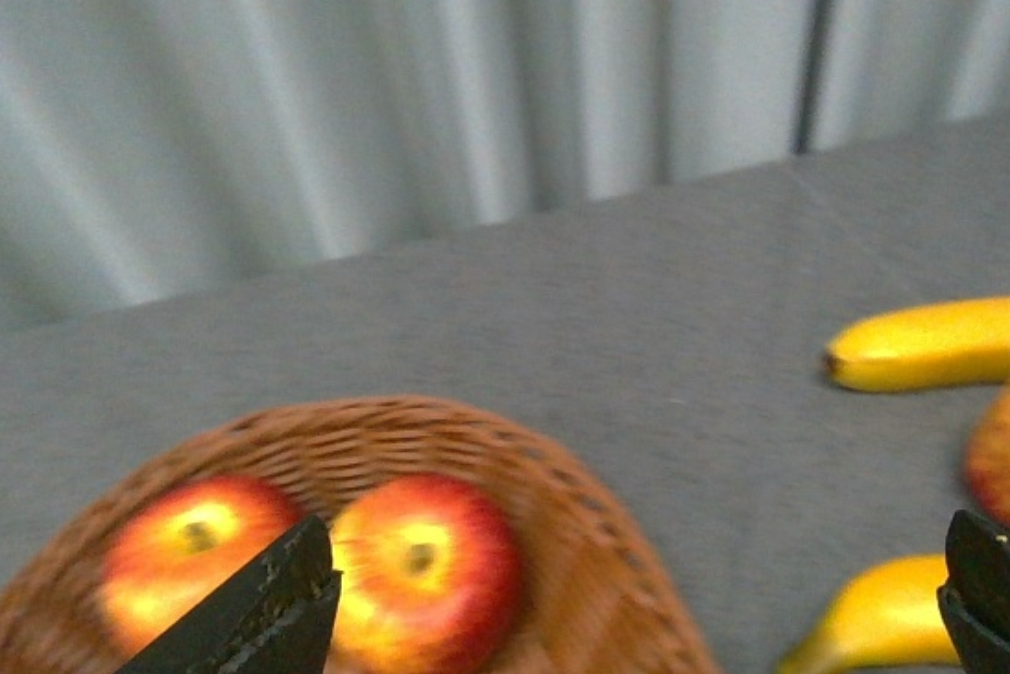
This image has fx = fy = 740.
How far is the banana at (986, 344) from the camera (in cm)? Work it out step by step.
Actual size: about 4.2 cm
Edge pixels: (984, 299), (989, 382)
Size in the image = sqrt((989 - 984)^2 + (382 - 299)^2) = 83 px
Distance = focal length * actual size / size in the image = 740 * 4.2 / 83 = 37.4 cm
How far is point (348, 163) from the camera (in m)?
0.48
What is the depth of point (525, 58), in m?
0.48
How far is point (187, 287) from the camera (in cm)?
51.4
